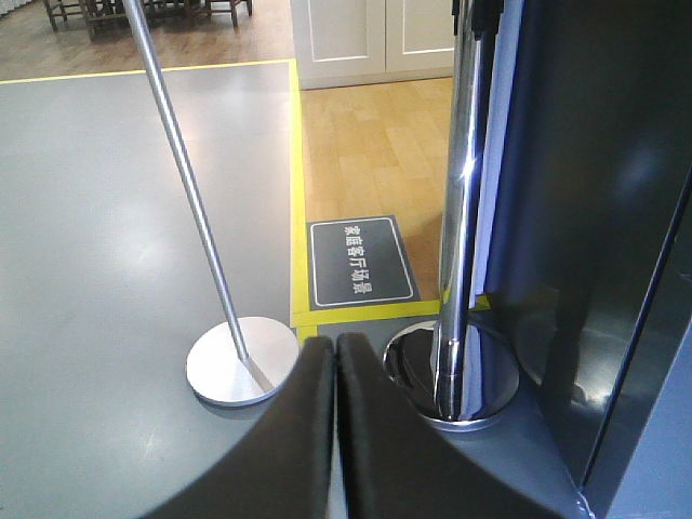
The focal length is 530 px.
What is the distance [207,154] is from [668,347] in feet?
6.540

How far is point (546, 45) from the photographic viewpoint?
3.073 ft

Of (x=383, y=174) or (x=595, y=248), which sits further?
(x=383, y=174)

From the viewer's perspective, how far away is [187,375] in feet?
4.095

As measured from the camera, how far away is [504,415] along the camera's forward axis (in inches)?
44.97

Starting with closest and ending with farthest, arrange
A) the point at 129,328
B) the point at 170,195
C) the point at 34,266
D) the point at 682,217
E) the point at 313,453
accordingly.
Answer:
the point at 313,453 → the point at 682,217 → the point at 129,328 → the point at 34,266 → the point at 170,195

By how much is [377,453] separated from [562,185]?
937 mm

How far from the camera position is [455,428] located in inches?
43.52

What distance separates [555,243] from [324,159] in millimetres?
1359

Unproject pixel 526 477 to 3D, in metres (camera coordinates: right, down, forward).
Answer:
(0.369, 0.455, 1.025)

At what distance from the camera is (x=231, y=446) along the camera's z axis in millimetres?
1122

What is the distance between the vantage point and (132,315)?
1.503 m

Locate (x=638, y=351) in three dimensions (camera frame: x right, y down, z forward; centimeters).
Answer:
(41.6, 15.5, 73.2)

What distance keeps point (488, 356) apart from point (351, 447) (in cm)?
123.8

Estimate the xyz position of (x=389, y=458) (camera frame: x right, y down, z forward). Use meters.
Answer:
(0.008, 0.029, 0.071)

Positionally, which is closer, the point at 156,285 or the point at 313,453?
the point at 313,453

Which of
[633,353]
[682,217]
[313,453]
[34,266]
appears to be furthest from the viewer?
[34,266]

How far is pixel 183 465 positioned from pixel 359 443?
1.155m

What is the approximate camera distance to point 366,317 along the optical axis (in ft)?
4.655

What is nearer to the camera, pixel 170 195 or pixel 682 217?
pixel 682 217

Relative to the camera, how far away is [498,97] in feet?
3.591

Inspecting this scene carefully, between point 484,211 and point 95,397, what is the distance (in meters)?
1.012

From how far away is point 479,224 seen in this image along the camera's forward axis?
1.267 m
